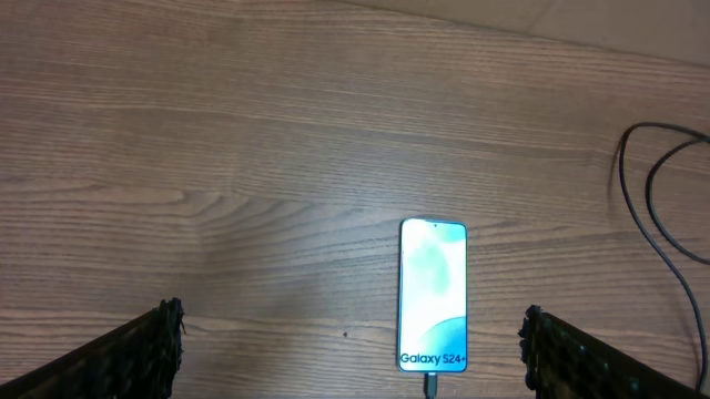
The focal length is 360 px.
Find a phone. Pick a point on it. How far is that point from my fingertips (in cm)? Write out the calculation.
Where the fingertips would meet: at (352, 327), depth ≈ 9.5 cm
Phone: at (433, 345), depth ≈ 37.2 cm
Forward = object depth - fingertip depth = 37.2 - 9.5 = 27.7 cm
Right of the fingertips ≈ 8.1 cm
Down from the fingertips ≈ 11.7 cm
Total distance = √(forward² + right² + down²) = √(27.7² + 8.1² + 11.7²) = 31.1 cm
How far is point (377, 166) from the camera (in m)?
0.408
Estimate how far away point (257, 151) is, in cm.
38.8
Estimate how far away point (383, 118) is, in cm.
42.0
